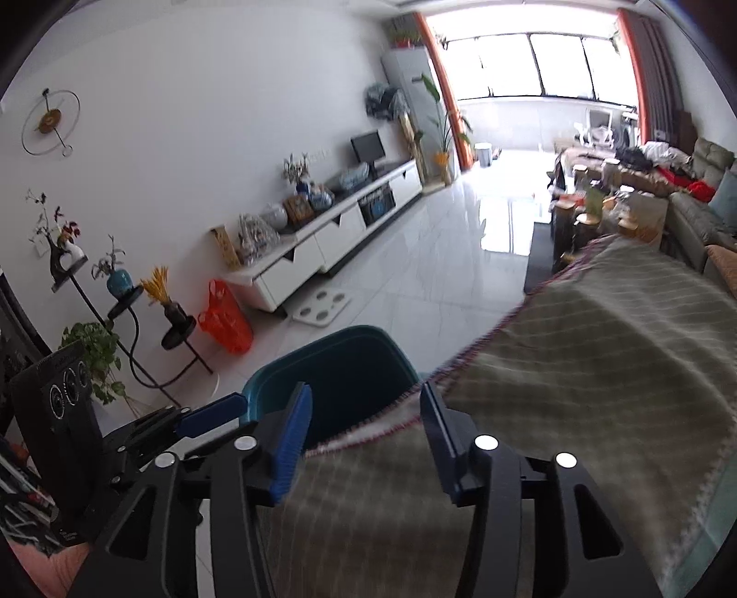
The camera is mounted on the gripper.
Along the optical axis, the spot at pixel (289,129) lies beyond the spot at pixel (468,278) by 0.2 m.
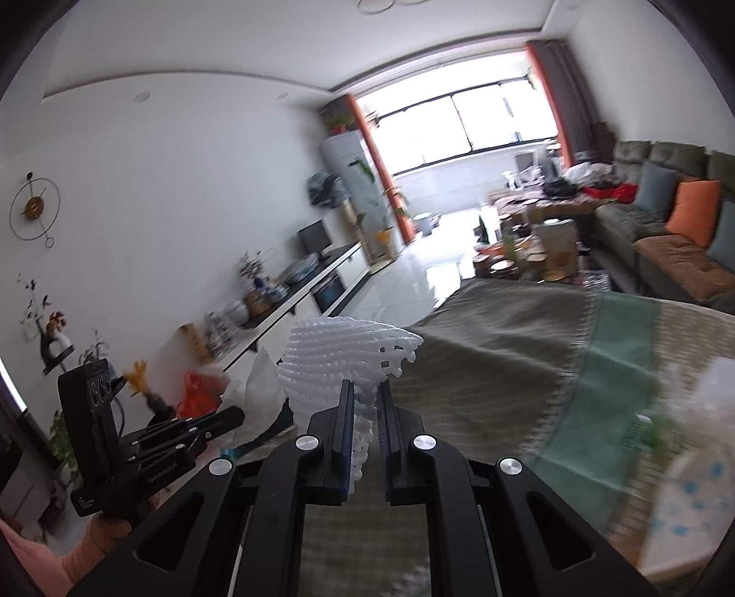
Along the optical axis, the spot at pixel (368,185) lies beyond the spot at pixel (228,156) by 1.1 m.
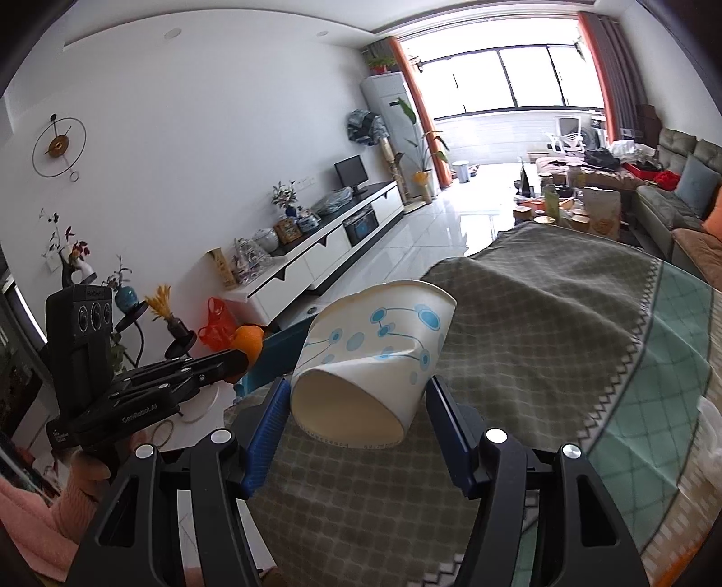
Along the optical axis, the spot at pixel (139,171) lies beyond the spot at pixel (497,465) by 1.1 m.
